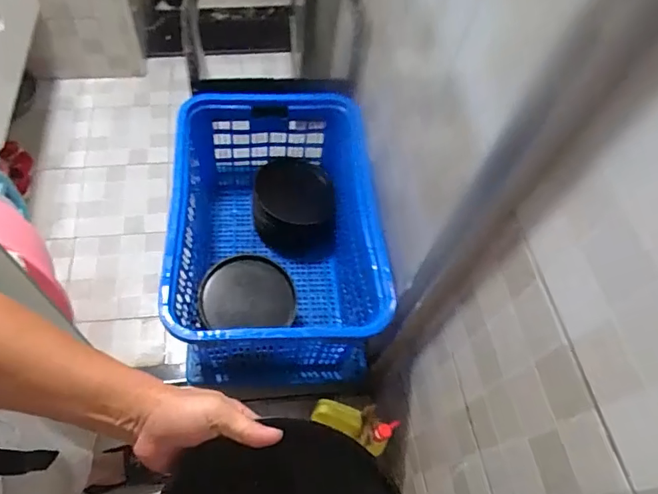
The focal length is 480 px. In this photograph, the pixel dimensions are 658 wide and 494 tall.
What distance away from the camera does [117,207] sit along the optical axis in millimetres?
1480

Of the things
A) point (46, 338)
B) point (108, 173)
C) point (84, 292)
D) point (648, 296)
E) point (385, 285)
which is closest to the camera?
point (46, 338)

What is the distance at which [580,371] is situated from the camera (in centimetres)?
54.1

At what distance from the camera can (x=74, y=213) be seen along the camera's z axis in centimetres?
147.5

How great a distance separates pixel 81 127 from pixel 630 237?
5.549 ft

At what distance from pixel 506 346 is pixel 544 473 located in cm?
15.4

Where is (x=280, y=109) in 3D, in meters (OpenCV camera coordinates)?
(-0.129, -0.355, 1.220)

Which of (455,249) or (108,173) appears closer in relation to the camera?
(455,249)

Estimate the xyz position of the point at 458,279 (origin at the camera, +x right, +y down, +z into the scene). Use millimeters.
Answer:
(196, 49, 768)

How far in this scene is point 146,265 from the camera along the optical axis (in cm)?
142.3

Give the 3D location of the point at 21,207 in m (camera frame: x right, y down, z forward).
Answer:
(-0.841, -0.110, 1.214)

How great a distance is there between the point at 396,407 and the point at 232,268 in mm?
487

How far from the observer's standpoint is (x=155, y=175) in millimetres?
1542

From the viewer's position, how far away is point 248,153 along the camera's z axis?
1319 millimetres

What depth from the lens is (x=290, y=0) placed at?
186.0cm

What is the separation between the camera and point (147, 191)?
1.51 metres

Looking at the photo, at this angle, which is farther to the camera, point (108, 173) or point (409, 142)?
point (108, 173)

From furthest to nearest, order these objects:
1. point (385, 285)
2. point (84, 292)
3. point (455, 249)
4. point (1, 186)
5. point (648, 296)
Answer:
point (84, 292)
point (1, 186)
point (385, 285)
point (455, 249)
point (648, 296)

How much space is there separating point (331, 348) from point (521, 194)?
2.085 feet

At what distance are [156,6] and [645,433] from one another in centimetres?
188.6

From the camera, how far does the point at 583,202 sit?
51.9cm

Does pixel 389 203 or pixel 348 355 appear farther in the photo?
pixel 389 203

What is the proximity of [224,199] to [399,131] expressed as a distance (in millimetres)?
523
